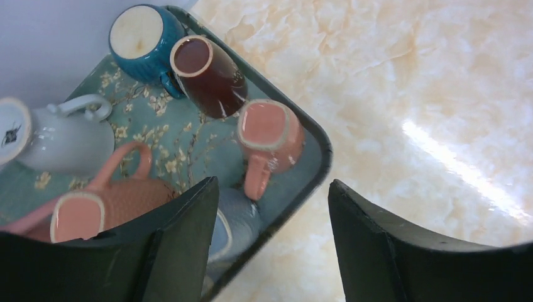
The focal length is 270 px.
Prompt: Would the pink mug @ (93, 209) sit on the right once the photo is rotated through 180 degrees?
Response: Yes

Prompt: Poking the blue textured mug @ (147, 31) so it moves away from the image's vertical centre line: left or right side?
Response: Right

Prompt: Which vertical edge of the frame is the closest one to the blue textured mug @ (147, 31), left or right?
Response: Left

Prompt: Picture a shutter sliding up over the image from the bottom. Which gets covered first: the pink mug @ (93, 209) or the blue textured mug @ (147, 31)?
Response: The pink mug

